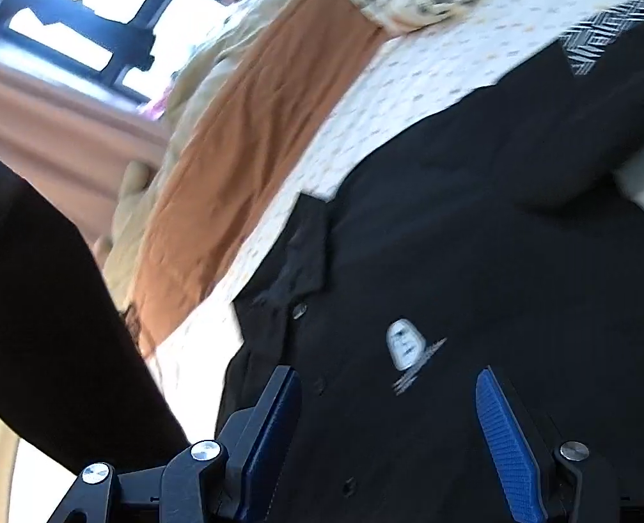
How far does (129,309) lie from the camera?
829mm

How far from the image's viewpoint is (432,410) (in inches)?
8.62

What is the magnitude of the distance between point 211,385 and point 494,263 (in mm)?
479

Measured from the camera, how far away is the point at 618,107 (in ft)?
0.501

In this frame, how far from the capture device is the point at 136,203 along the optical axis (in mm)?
1386

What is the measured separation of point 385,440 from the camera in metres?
0.240

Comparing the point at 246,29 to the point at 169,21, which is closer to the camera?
the point at 246,29

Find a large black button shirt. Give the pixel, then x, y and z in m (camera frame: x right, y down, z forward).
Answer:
(541,250), at (0.117, -0.006, 0.188)

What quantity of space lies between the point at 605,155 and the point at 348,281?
0.233 m

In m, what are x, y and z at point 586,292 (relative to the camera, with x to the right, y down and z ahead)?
(0.126, 0.014, 0.158)

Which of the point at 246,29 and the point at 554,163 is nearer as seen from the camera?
the point at 554,163

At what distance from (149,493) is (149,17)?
2497 millimetres

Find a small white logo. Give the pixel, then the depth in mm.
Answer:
(405, 343), 264 mm

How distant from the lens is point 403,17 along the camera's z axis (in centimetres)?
41.9

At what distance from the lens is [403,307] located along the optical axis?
0.279 m

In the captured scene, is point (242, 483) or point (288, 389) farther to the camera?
point (288, 389)

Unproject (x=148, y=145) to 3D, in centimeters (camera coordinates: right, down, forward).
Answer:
(-65.6, -42.4, 131.7)

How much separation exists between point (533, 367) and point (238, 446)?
0.153 m

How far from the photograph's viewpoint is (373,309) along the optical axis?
0.307m
